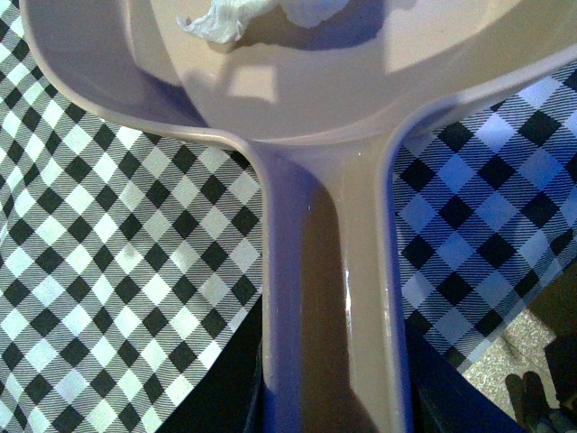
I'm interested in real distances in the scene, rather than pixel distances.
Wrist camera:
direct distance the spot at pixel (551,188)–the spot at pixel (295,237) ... 0.108m.
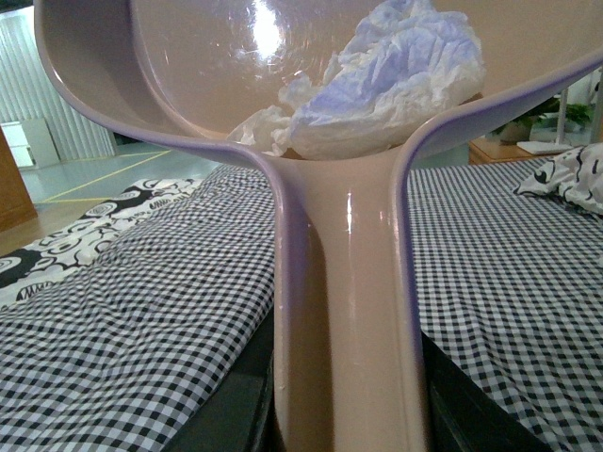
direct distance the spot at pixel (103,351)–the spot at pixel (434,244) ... 0.760m.
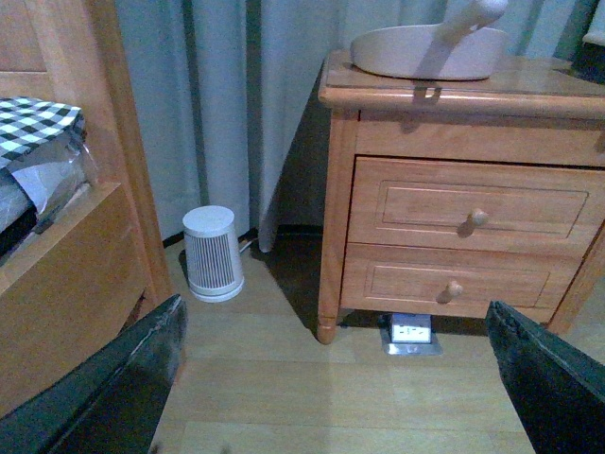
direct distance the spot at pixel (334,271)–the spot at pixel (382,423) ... 0.269m.
